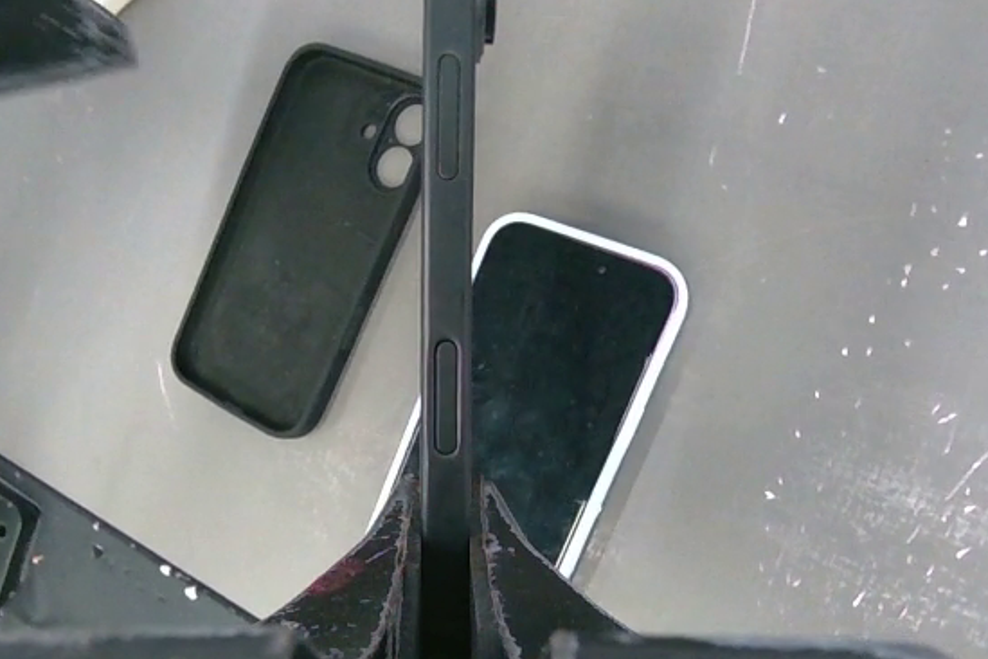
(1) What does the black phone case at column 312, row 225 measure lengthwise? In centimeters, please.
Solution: The longest measurement of the black phone case at column 312, row 225 is around 15.5cm.
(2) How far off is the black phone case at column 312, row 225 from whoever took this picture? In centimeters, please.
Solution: From the lens, the black phone case at column 312, row 225 is about 29.0cm away.
